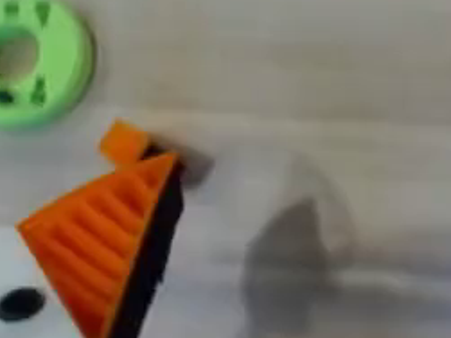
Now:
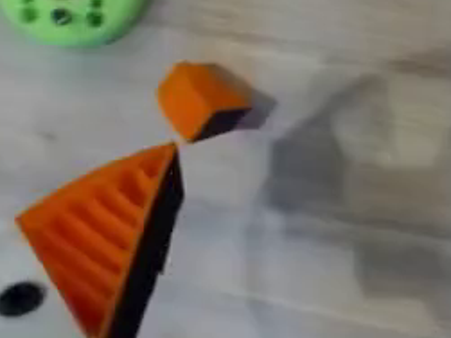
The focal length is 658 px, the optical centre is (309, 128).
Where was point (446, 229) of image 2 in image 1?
[389, 263]
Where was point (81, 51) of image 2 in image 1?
[23, 132]
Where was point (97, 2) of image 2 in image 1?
[41, 83]
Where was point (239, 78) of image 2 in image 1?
[178, 142]
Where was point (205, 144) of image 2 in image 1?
hidden
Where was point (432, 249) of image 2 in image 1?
[377, 286]
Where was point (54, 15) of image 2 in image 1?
out of view
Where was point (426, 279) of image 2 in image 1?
[375, 318]
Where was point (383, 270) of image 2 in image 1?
[332, 314]
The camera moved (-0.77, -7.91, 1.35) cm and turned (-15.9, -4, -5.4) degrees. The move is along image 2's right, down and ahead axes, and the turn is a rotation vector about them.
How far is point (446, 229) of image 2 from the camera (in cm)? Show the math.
Same point in image 1: (389, 263)
Lens distortion: small
With the camera's turn undone = (389, 263) rotated by (15.9, 4, 5.4) degrees = (430, 88)
Shift in y = 88 - 229 = -141 px
Pixels from centre = 88 - 128 = -40 px
Depth = (focal length * move down - pixels from centre * move ahead) / shift = (658 * (-7.91) - (-40) * 1.35) / (-141) = (-5204.78 - (-54)) / (-141) = -5150.78 / (-141) = 36.5 cm
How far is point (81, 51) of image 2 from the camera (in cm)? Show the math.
Same point in image 1: (23, 132)
Lens distortion: small
With the camera's turn undone = (23, 132) rotated by (15.9, 4, 5.4) degrees = (75, -78)
Shift in y = -78 - 51 = -129 px
Pixels from centre = -78 - 128 = -206 px
Depth = (focal length * move down - pixels from centre * move ahead) / shift = (658 * (-7.91) - (-206) * 1.35) / (-129) = (-5204.78 - (-278.1)) / (-129) = -4926.68 / (-129) = 38.2 cm
